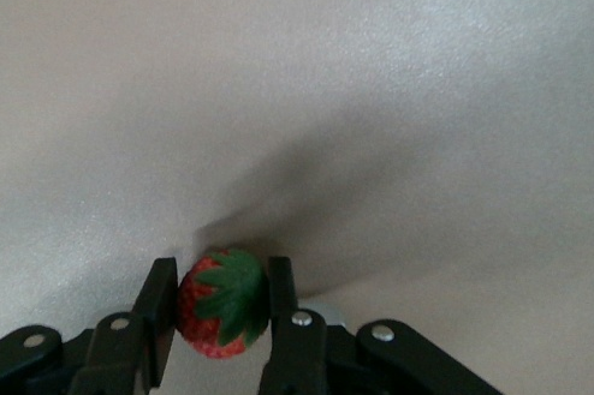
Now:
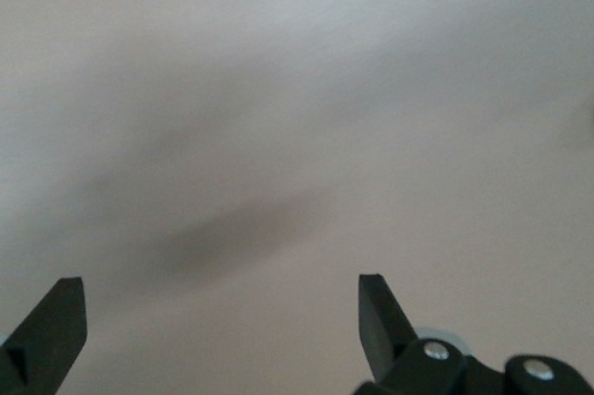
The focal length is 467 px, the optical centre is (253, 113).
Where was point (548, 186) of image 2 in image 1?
out of view
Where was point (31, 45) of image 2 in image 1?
[49, 173]
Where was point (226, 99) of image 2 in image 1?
[364, 229]
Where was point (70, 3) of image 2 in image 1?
[97, 102]
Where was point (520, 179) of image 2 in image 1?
out of view
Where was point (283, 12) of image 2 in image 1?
[446, 68]
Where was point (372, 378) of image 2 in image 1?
on the gripper
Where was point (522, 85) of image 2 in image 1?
out of view
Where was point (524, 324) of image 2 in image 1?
out of view
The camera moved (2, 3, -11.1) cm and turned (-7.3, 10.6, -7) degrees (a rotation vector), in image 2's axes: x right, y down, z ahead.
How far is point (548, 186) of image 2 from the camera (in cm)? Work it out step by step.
Match in image 1: out of view, so can't triangulate
Depth ≈ 28.7 cm
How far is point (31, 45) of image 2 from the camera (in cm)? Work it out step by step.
Match in image 1: (49, 173)
Lens distortion: small
Corrected for the turn = (49, 173) rotated by (7.3, -10.6, 7) degrees = (-66, 83)
Disparity in x = -66 − 31 = -97 px
Pixels from centre = -66 − 253 = -319 px
Depth = (focal length × move right − pixels from centre × move ahead) / disparity = (467 × 2 − (-319) × (-11.1)) / (-97) = (934 − 3540.9) / (-97) = -2606.9 / (-97) = 26.9 cm
